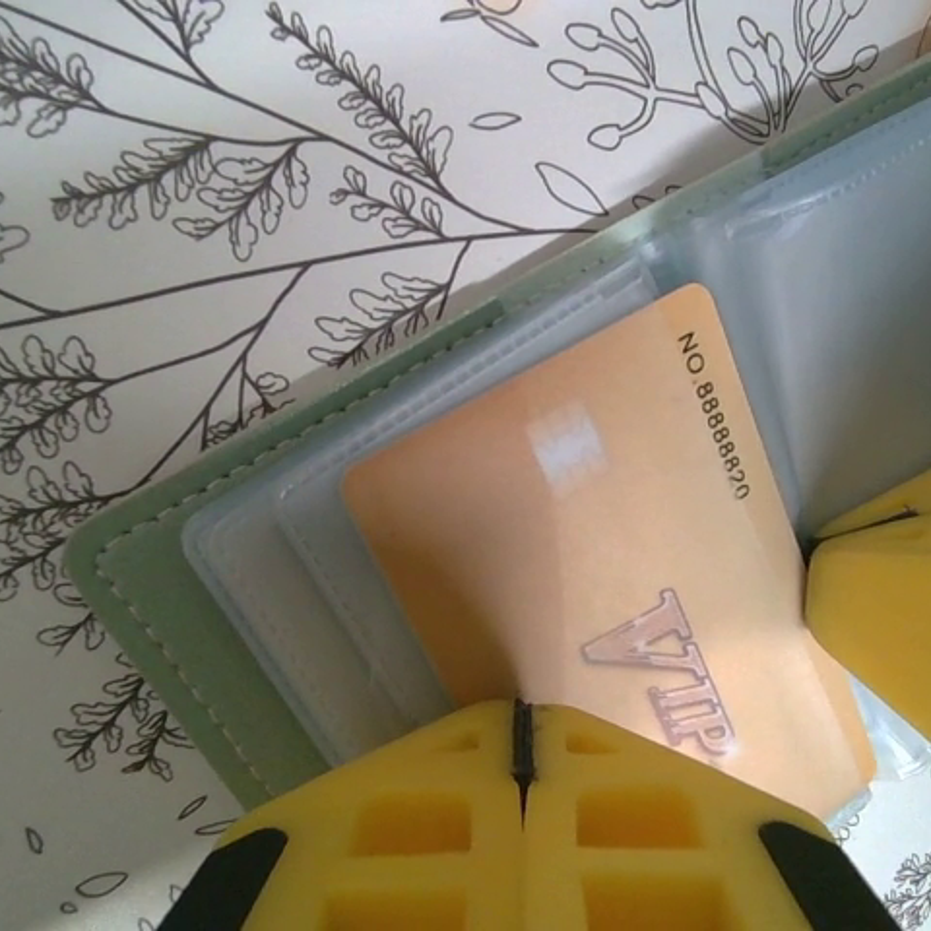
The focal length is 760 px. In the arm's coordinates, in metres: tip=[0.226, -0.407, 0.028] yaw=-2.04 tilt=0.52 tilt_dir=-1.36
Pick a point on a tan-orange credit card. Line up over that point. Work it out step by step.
Tan-orange credit card: pixel (580, 538)
Spot straight below the gripper: (484, 703)
Error right in the picture ≈ 0.011 m
Error up in the picture ≈ 0.024 m
Picture right, in the arm's axes = (cos(yaw), sin(yaw)) = (cos(-2.04), sin(-2.04)) = (-0.452, -0.892)
Picture up, in the arm's axes = (-sin(yaw), cos(yaw)) = (0.892, -0.452)
Move = error right * picture right + error up * picture up = 0.011 * (-0.452, -0.892) + 0.024 * (0.892, -0.452) = (0.016, -0.021) m
Goal = tip + move = (0.226, -0.407) + (0.016, -0.021) = (0.242, -0.428) m
Length of the move = sqrt(0.016^2 + (-0.021)^2) = 0.026 m
Lined up before moving (within 0.02 m)? 0.026 >= 0.02, so no
